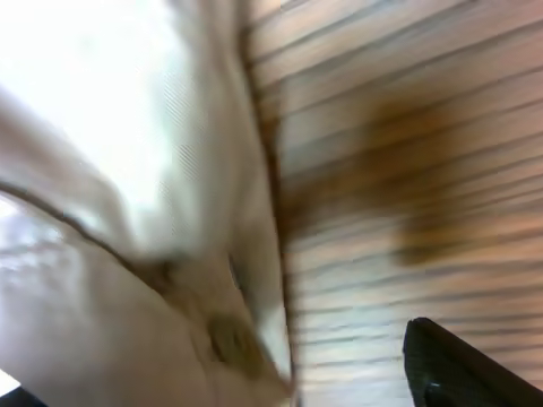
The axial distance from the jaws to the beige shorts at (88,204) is 3.8 centimetres.
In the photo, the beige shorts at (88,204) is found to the left of the gripper.
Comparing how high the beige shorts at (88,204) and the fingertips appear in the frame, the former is higher.
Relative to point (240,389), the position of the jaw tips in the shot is higher.
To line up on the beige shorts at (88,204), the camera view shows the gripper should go up.
